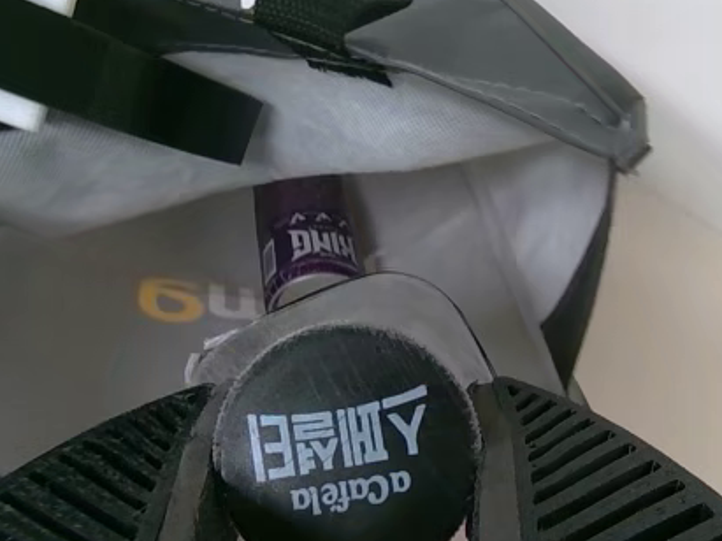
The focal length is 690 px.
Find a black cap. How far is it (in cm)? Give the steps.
Pixel: (346, 432)
Edges: (216, 455), (476, 455)
Span in the image = 476 − 216 = 260 px
Physical span ≈ 3.6 cm
Depth = focal length × physical span ÷ span in the image = 690 × 3.6 ÷ 260 = 9.6 cm
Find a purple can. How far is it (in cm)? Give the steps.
Pixel: (308, 252)
Edges: (260, 249), (352, 228)
Span in the image = √((352 − 260)² + (249 − 228)²) = 94 px
Physical span ≈ 5.2 cm
Depth = focal length × physical span ÷ span in the image = 690 × 5.2 ÷ 94 = 38.2 cm
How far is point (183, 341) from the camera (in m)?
0.377
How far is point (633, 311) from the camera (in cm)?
42.8
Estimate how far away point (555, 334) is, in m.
0.223
